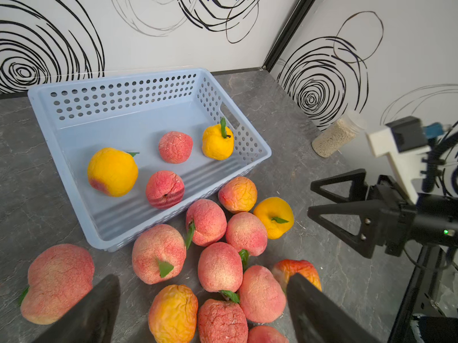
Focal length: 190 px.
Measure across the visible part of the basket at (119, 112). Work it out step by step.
Physical size: about 34.2 cm
Opposite edges: (59, 175), (233, 101)
Apparent size = sqrt((233 - 59)^2 + (175 - 101)^2) = 189 px
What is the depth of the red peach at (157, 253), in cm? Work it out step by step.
Physical size: about 6.9 cm
Opposite edges: (131, 261), (184, 245)
Apparent size = sqrt((184 - 131)^2 + (261 - 245)^2) = 55 px
Distance from the camera = focal length * physical size / apparent size = 190 * 6.9 / 55 = 23.8 cm
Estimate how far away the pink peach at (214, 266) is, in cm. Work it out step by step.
Physical size: about 6.3 cm
Opposite edges: (197, 267), (242, 266)
Apparent size = sqrt((242 - 197)^2 + (267 - 266)^2) = 45 px
Distance from the camera = focal length * physical size / apparent size = 190 * 6.3 / 45 = 26.6 cm
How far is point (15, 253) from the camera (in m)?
0.250
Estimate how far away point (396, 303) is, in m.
0.412
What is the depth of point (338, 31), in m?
0.588
